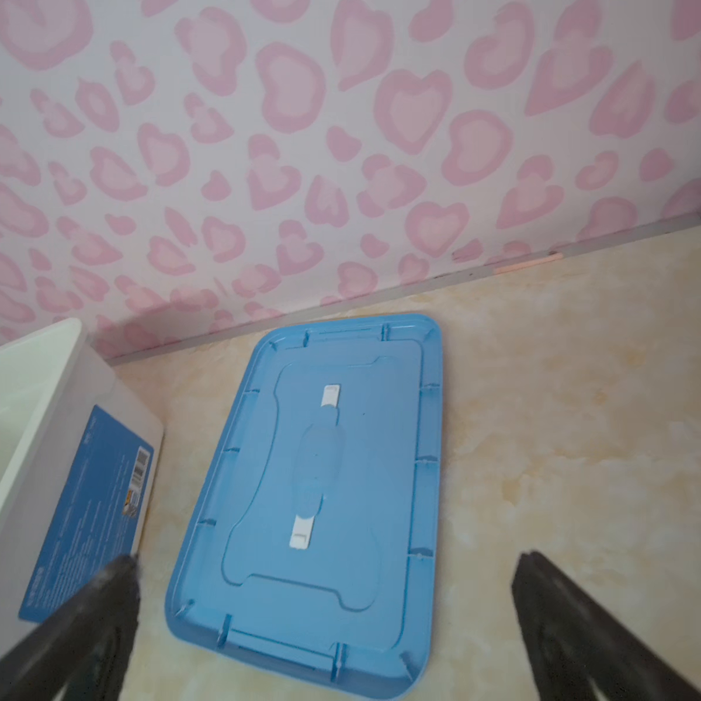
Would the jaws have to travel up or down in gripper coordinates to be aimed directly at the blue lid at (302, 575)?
down

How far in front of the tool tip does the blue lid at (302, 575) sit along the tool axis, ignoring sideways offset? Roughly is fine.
163 mm

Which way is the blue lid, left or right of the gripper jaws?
left

